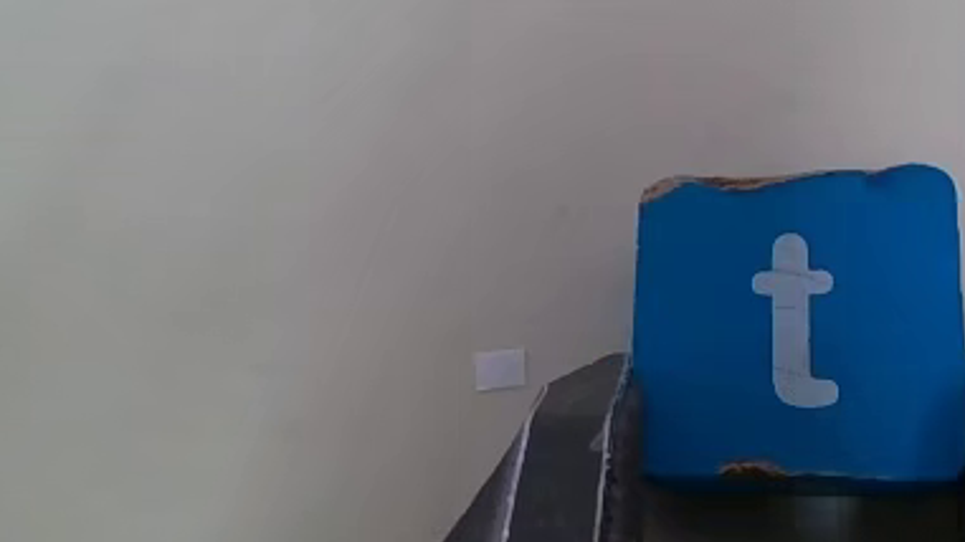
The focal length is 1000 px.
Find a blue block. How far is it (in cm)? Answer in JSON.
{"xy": [799, 325], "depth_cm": 9.8}
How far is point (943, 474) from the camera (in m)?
0.091
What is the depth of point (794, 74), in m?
0.124
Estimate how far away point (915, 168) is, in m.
0.103
